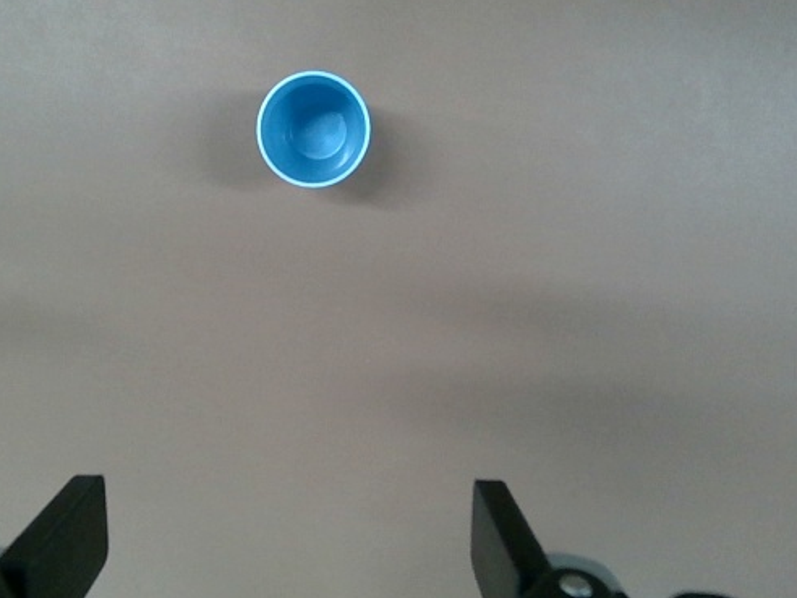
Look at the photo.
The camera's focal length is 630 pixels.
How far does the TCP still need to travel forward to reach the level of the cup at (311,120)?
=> 38.9 centimetres
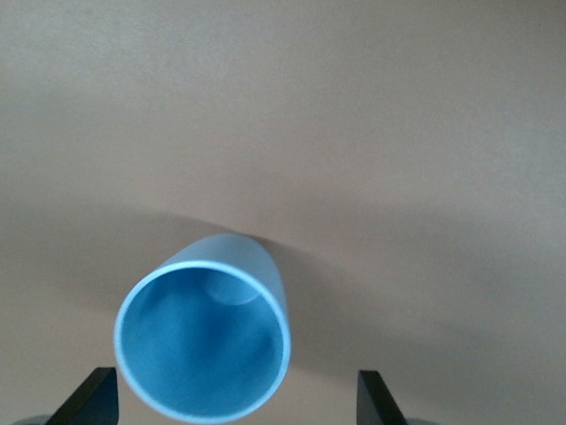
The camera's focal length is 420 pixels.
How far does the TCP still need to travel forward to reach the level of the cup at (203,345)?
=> 8.5 centimetres
